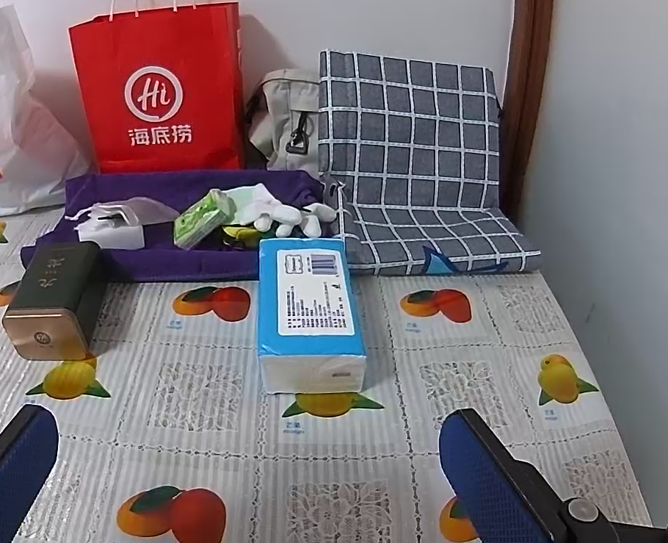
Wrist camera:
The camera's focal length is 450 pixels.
Question: point <206, 300> further than 1000 millimetres from cam
Answer yes or no.
Answer: no

Question: please estimate depth for point <117, 525>
In millimeters, please.
Answer: Its depth is about 269 millimetres.

Question: Which one is farther, camera-wise: point <415, 66> or point <420, 428>?
Answer: Point <415, 66>.

Question: Guess how far point <419, 436> is from the lens. In millimeters, please.
Answer: The depth is 364 millimetres.

Question: Say the depth of point <334, 434>. In millimeters, please.
Answer: Point <334, 434> sits about 360 millimetres away.

